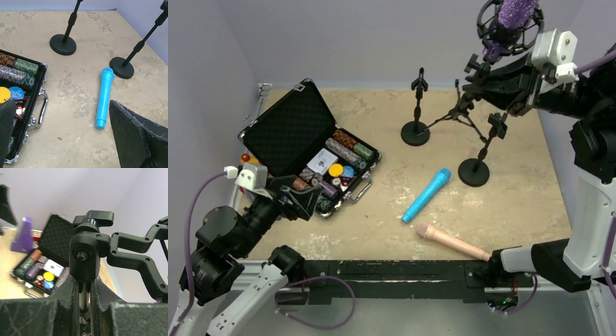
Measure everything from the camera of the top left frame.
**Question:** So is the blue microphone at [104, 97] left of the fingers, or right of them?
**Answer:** Should be right.

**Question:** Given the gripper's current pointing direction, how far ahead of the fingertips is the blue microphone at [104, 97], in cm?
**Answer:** 23.0 centimetres from the fingertips.

